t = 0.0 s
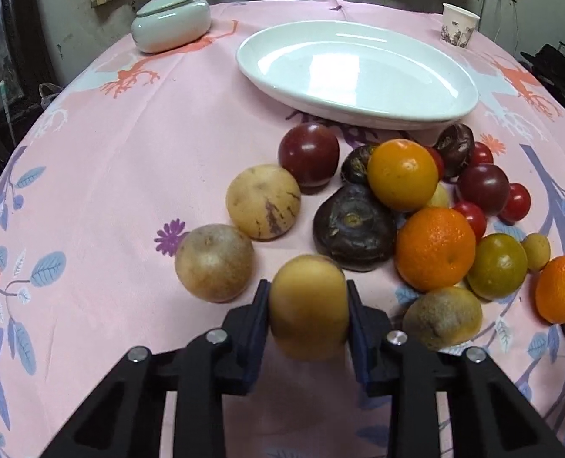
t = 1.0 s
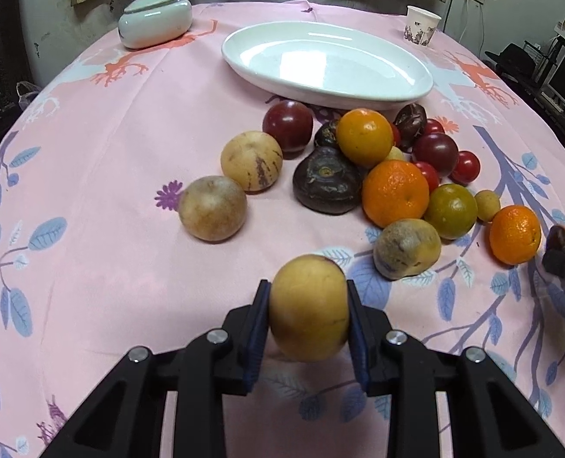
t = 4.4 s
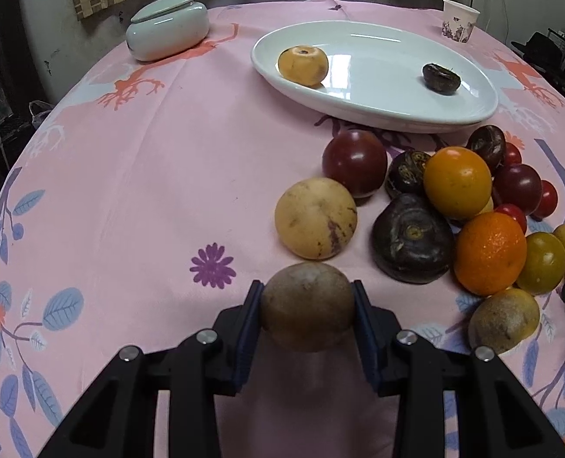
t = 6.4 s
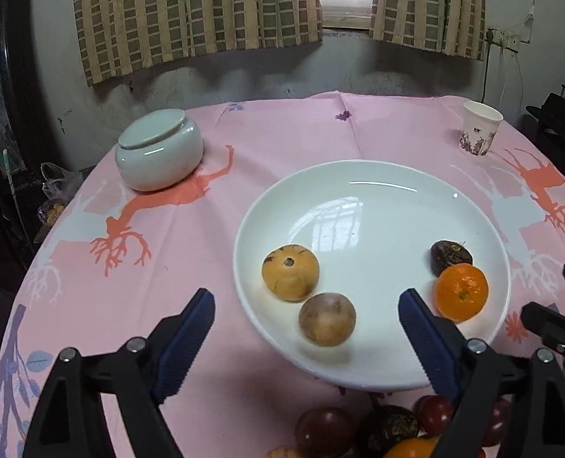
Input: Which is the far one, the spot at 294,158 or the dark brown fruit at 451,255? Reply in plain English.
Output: the spot at 294,158
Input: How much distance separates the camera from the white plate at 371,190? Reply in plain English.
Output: It's about 298 mm away.
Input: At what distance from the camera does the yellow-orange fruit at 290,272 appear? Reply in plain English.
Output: Somewhere near 203 mm.
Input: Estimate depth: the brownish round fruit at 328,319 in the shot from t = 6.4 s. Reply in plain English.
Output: About 176 mm.
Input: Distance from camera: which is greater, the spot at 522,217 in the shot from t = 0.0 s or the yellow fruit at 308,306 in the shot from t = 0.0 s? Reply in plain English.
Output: The spot at 522,217 in the shot from t = 0.0 s sits farther back.
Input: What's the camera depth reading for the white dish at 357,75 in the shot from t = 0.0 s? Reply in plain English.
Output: Looks like 245 mm.
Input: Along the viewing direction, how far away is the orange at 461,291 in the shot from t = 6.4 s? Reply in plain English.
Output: Approximately 161 mm.
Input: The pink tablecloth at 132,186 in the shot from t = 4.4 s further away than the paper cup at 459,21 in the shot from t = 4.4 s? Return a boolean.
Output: False
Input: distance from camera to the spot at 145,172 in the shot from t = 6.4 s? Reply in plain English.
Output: The spot at 145,172 in the shot from t = 6.4 s sits about 324 mm away.
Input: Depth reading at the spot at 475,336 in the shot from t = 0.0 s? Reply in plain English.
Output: It's about 114 mm away.
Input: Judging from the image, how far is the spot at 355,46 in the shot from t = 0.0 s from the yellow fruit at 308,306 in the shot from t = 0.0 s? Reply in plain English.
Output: Estimated: 342 mm.
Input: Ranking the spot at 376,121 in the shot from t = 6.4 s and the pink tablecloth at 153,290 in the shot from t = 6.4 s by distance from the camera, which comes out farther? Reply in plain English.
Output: It would be the spot at 376,121 in the shot from t = 6.4 s.
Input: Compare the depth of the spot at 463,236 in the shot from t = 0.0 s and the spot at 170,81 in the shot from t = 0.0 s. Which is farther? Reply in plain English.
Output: The spot at 170,81 in the shot from t = 0.0 s, I'd say.
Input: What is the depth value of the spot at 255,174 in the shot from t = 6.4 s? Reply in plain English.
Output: Roughly 349 mm.
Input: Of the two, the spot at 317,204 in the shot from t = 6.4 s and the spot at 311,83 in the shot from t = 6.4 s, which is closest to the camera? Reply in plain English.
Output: The spot at 317,204 in the shot from t = 6.4 s is nearer.
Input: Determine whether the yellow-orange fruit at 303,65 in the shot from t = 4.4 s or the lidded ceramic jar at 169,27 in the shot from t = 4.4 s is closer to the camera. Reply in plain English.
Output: Closer: the yellow-orange fruit
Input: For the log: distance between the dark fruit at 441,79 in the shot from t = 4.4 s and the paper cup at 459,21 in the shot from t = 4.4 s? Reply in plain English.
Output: Around 269 mm.
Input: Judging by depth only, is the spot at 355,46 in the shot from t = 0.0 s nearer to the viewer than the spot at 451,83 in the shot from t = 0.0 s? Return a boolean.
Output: False
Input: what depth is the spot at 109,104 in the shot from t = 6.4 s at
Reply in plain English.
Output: The depth is 889 mm.
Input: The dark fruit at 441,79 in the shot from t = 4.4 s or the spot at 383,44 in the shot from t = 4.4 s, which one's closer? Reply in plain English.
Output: The dark fruit at 441,79 in the shot from t = 4.4 s is closer.
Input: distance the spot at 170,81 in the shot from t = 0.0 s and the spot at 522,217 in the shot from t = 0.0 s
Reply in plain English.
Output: I get 370 mm.
